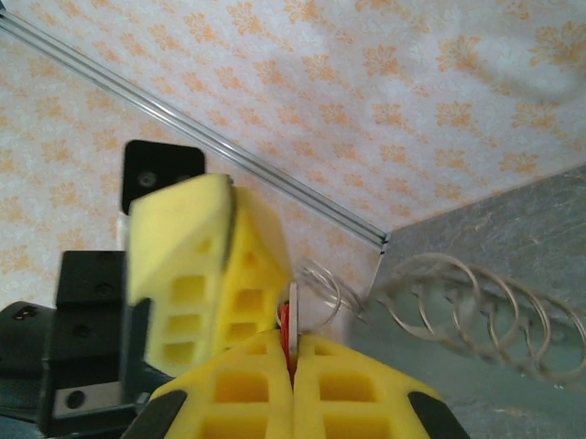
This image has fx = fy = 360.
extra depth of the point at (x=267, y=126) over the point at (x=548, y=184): 8.4 inches
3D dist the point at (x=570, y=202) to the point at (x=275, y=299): 19.0 inches
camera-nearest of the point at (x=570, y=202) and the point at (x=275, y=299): The point at (x=275, y=299)
